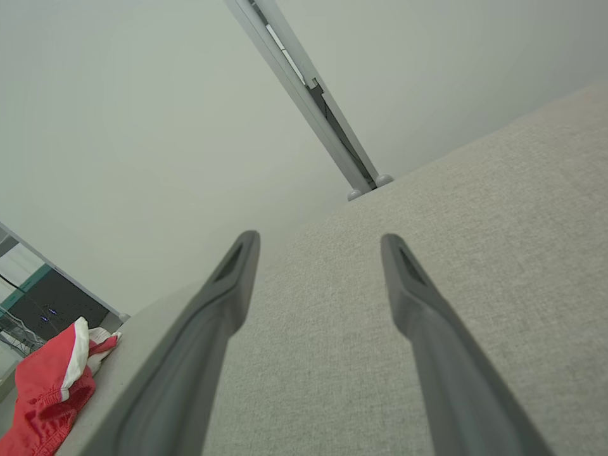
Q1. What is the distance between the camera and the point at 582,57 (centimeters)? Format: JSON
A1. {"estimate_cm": 50.6}

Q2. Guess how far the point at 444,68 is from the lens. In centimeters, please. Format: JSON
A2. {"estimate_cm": 56.5}

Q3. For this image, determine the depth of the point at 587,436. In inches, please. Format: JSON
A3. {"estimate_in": 4.8}

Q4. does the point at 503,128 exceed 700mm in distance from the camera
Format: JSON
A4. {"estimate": false}

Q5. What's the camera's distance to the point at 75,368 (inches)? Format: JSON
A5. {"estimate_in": 17.8}

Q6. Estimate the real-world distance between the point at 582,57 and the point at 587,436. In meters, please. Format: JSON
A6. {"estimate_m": 0.679}

